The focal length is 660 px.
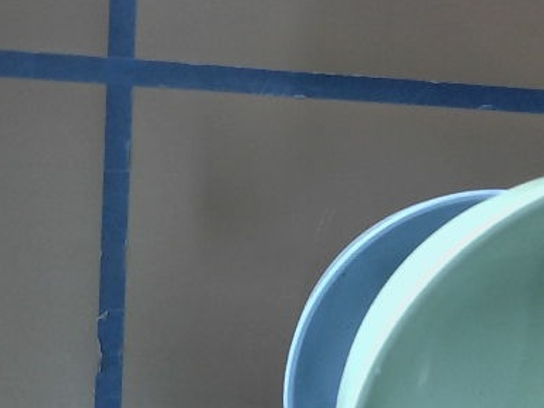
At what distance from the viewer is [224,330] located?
26.6cm

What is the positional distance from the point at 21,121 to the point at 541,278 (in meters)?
0.190

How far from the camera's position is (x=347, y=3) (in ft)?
0.839

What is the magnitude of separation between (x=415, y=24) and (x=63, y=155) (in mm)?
146

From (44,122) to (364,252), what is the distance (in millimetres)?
130

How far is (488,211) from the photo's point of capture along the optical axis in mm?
147

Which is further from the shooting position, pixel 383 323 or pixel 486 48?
pixel 486 48

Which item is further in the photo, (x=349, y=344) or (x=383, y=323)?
(x=349, y=344)

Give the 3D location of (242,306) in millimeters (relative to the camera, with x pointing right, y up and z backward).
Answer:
(-12, -42, -265)

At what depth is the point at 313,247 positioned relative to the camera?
26.4 centimetres

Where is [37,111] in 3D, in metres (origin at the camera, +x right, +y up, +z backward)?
(-0.088, 0.035, -0.250)

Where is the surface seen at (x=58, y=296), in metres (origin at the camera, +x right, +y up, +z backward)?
(-0.084, -0.037, -0.259)

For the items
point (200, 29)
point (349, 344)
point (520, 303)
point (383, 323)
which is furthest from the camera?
point (200, 29)

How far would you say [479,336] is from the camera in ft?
0.602

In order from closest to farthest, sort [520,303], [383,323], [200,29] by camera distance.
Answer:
[383,323] < [520,303] < [200,29]

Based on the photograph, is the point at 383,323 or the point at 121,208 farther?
the point at 121,208

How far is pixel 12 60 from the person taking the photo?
248mm

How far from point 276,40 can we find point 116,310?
0.405 ft

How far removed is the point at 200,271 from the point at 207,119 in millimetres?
60

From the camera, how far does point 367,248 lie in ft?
0.762

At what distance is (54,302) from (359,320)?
12.0 centimetres

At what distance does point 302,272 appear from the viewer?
265mm

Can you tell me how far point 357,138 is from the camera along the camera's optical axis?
10.28 inches
